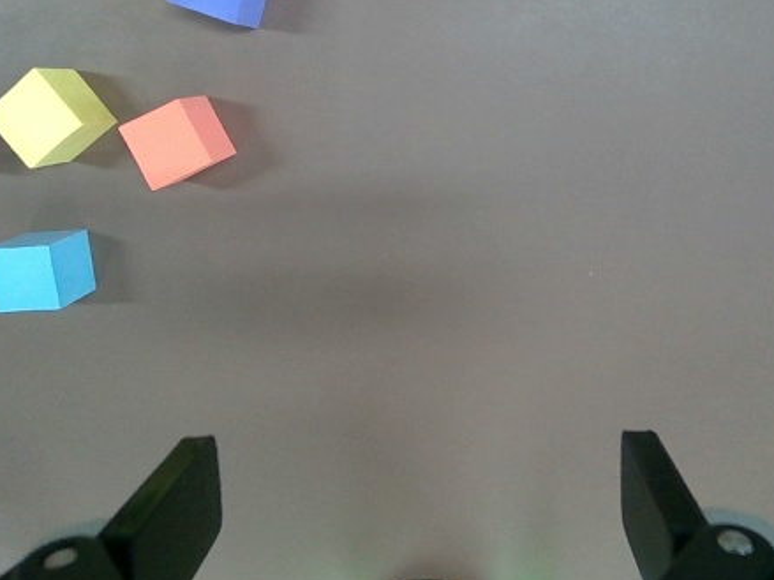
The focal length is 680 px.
[request] Does the orange block stretch wider than 20 centimetres? Answer in JSON.
[reply] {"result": false}
